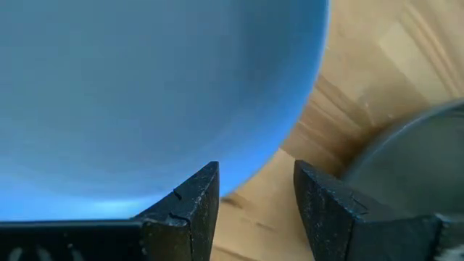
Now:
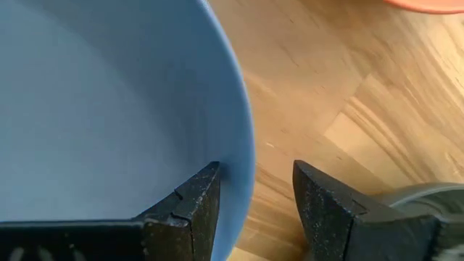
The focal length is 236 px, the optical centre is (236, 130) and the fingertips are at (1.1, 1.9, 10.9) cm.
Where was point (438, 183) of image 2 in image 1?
out of view
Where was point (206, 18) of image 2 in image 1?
out of view
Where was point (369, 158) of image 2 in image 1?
[417, 74]
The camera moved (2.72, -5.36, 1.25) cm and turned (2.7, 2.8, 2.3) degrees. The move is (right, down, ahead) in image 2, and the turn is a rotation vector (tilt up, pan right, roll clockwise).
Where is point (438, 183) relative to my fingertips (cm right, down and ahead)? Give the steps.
In image 1: out of view, so can't triangulate
Depth: about 16.1 cm
Right of the camera: about 14.0 cm
Down from the camera: about 3.6 cm
From the fingertips = (right, down, depth) - fingertips = (14.0, 3.6, 16.1) - (1.1, 1.9, 10.9) = (12.9, 1.7, 5.2) cm
Is that point where the fingertips would close? no
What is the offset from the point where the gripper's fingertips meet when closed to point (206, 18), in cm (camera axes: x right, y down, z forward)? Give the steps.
In image 1: out of view, so can't triangulate
Depth: about 9.9 cm
Right of the camera = (x - centre x) * depth / focal length = (206 - 236) * 9.9 / 236 = -1.3 cm
Down from the camera = (y - centre y) * depth / focal length = (18 - 130) * 9.9 / 236 = -4.7 cm
From the fingertips = (right, down, depth) - fingertips = (-1.3, -4.7, 9.9) - (1.1, 1.9, 10.9) = (-2.4, -6.6, -1.0) cm
Is that point where the fingertips would close? no
